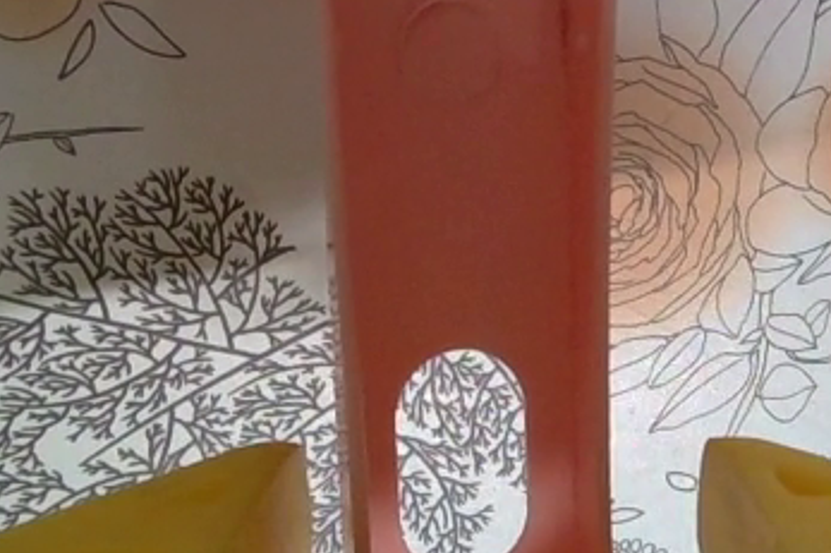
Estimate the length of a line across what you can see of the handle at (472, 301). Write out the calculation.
Physical size: about 2.3 cm
Edges: (342, 305), (605, 297)
Apparent size = sqrt((605 - 342)^2 + (305 - 297)^2) = 263 px
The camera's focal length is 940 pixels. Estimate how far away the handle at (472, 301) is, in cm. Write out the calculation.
Depth = focal length * physical size / apparent size = 940 * 2.3 / 263 = 8.2 cm
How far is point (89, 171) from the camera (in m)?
0.112
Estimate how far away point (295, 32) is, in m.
0.112
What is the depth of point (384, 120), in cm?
7.7
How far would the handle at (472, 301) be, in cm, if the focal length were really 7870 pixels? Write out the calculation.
Depth = focal length * physical size / apparent size = 7870 * 2.3 / 263 = 68.8 cm
